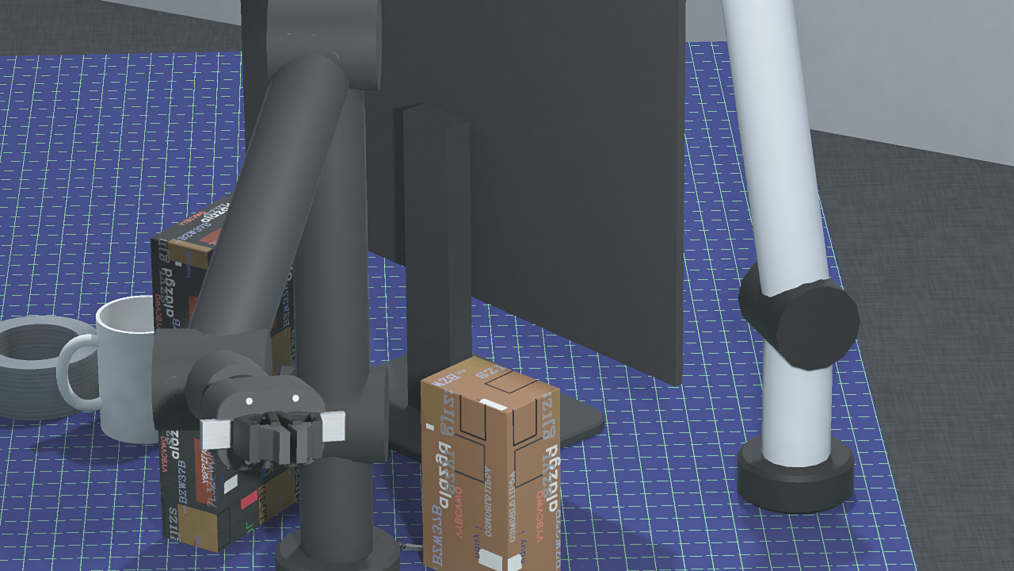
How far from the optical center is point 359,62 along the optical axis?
3524 millimetres

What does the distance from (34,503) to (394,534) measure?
0.995ft

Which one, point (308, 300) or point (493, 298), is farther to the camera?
point (493, 298)

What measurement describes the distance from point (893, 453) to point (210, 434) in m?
2.684

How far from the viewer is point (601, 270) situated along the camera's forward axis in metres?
3.828

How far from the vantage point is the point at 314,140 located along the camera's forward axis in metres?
3.504

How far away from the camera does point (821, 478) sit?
12.616ft

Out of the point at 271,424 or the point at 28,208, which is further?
the point at 28,208

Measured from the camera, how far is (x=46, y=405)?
4029mm

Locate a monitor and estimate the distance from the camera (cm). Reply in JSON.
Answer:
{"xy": [523, 179], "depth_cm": 387.2}

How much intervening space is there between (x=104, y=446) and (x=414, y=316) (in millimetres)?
283

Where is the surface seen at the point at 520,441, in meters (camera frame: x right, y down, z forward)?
(0.011, 0.121, 3.678)

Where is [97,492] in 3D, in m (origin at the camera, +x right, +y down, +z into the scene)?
(-0.339, 0.171, 3.904)

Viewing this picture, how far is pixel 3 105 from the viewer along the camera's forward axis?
4.707 metres

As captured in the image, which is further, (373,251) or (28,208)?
(28,208)

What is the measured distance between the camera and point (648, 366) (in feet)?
12.525

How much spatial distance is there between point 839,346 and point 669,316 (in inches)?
5.66

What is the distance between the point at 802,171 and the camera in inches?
147.80
